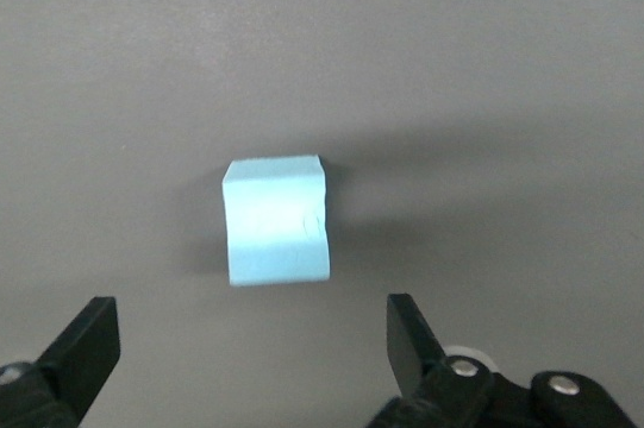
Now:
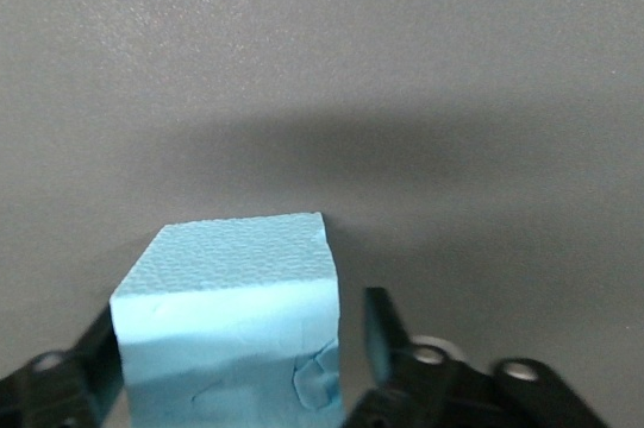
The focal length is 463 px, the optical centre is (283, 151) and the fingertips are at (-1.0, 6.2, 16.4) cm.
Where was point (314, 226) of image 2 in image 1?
[318, 162]
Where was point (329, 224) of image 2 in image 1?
[324, 160]
